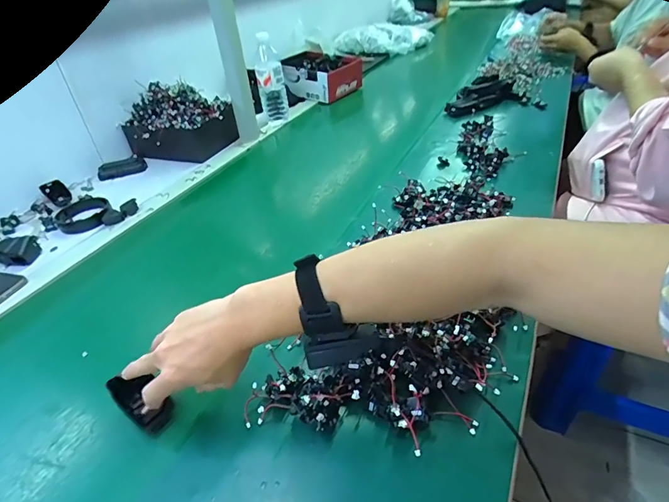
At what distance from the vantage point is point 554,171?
0.879 m

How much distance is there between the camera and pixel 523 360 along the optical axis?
47.6 cm

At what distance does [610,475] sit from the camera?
103.6 cm

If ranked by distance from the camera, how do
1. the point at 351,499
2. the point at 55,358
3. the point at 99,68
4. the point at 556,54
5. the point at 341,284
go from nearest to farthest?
the point at 341,284 → the point at 351,499 → the point at 55,358 → the point at 99,68 → the point at 556,54

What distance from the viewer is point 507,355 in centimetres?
48.4

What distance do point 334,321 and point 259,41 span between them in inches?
38.34

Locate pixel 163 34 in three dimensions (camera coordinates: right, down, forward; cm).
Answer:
(-40.2, -51.1, 95.5)

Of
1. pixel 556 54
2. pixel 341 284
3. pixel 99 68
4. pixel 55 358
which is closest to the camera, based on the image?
pixel 341 284

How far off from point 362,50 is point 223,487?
1.902m

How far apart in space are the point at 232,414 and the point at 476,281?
0.294 metres

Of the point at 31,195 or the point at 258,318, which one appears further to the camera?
the point at 31,195

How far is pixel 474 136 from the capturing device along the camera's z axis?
93.4 cm

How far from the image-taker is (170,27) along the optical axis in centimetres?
94.3

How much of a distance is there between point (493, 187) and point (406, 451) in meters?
0.538

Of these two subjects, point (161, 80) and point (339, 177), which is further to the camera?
point (161, 80)

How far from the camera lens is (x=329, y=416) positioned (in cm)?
41.7

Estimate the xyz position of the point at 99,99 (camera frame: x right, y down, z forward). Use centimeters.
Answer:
(-58.0, -37.3, 99.9)

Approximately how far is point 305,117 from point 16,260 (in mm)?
941

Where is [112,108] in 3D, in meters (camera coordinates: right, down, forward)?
(-0.557, -0.357, 1.015)

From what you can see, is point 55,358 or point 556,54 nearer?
point 55,358

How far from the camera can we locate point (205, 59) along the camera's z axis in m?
0.989

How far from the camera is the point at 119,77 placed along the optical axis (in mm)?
1005

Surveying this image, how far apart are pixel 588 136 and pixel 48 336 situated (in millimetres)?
1188
